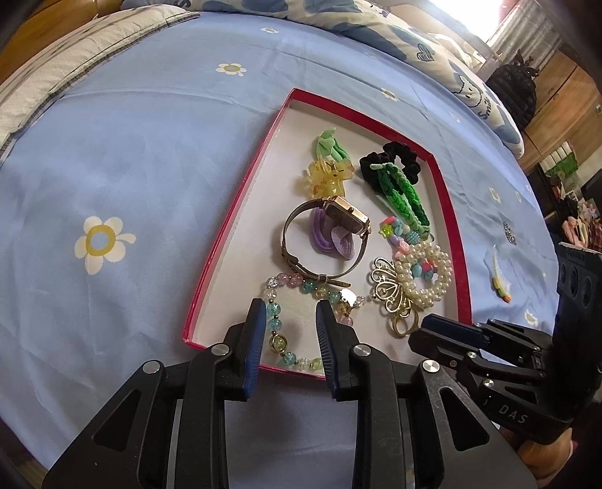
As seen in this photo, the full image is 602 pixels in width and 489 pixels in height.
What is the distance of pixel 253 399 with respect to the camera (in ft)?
0.366

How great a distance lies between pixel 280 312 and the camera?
0.460ft

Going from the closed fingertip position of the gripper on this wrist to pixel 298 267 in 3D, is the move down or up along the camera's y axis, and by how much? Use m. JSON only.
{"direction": "up", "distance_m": 0.022}

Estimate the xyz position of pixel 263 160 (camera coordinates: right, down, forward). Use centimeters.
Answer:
(-2.4, -7.7, 19.6)

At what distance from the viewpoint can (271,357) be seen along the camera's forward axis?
125 mm

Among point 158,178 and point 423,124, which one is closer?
point 158,178

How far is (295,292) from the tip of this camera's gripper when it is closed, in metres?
0.020

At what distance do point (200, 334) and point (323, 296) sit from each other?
8.2 centimetres

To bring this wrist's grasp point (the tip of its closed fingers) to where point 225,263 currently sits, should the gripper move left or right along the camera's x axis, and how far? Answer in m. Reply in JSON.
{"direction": "left", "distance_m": 0.042}

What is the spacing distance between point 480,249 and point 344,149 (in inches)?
9.63

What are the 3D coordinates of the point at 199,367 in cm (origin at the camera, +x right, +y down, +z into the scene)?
(-3.1, 4.1, 6.7)

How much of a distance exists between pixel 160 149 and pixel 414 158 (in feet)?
0.900

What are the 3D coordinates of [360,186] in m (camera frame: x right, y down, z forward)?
(0.070, -0.062, 0.221)

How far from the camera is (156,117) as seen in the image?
0.188m

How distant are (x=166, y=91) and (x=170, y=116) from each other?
2.47 inches

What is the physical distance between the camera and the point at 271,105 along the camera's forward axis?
0.802 ft

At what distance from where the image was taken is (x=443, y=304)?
0.184m

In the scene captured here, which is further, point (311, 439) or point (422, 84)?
point (422, 84)

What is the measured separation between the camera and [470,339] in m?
0.111

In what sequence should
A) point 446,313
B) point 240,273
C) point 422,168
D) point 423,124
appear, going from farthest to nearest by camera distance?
1. point 423,124
2. point 422,168
3. point 446,313
4. point 240,273

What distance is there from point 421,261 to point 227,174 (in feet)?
0.604

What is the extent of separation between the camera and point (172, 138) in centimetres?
18.1

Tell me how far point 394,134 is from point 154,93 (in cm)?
31.5

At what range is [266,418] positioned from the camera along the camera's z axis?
107 mm

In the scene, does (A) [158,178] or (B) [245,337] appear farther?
(A) [158,178]

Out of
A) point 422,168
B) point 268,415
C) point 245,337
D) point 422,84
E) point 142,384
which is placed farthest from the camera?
point 422,84

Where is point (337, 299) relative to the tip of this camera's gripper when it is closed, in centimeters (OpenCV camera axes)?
(3.2, 0.0, 2.2)
